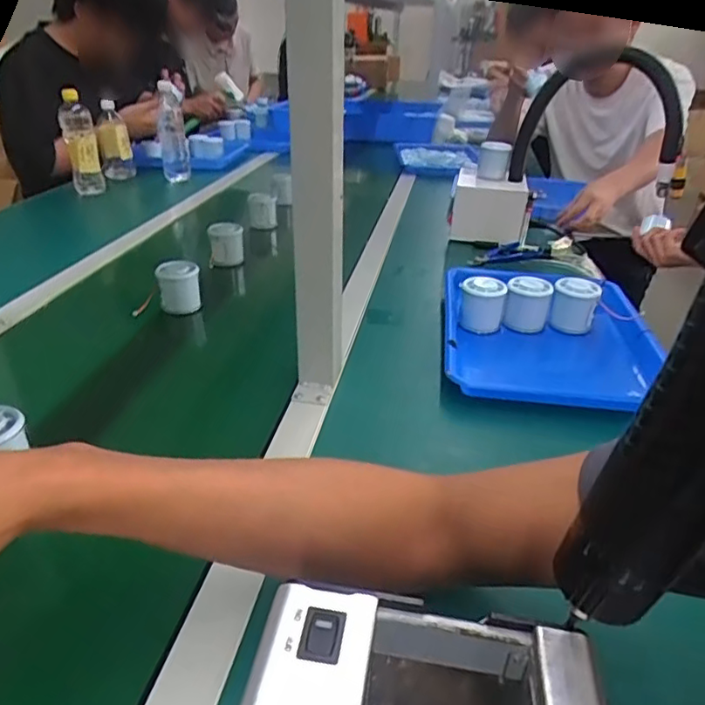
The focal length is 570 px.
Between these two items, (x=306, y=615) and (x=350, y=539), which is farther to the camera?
(x=350, y=539)

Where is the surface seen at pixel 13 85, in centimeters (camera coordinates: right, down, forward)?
(-73.9, -58.3, 123.7)

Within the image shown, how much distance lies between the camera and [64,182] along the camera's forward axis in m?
1.368

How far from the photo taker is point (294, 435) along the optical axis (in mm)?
598

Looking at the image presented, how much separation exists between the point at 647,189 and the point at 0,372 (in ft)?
3.935

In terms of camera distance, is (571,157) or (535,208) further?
(571,157)

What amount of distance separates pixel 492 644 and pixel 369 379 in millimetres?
446

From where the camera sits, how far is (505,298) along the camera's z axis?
2.359ft

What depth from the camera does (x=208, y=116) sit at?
2.069 m

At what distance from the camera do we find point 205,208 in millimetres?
1446

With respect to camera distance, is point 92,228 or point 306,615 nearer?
point 306,615

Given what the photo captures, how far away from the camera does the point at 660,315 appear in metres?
1.287

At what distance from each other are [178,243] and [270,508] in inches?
52.54

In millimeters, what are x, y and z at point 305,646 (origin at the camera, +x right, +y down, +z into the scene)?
(-17, 106, 205)

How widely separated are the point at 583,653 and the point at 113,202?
1.502 metres

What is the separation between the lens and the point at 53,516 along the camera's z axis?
0.274 meters

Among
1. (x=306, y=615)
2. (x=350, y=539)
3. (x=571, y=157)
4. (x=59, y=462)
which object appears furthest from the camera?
(x=571, y=157)

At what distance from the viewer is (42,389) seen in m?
1.543

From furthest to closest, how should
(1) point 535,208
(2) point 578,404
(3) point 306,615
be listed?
1. (1) point 535,208
2. (2) point 578,404
3. (3) point 306,615

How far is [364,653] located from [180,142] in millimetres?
1376

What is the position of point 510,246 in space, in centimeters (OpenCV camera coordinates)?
(27.4, -18.3, 97.9)

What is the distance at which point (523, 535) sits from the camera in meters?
0.306

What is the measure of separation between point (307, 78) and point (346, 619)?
1.381 ft
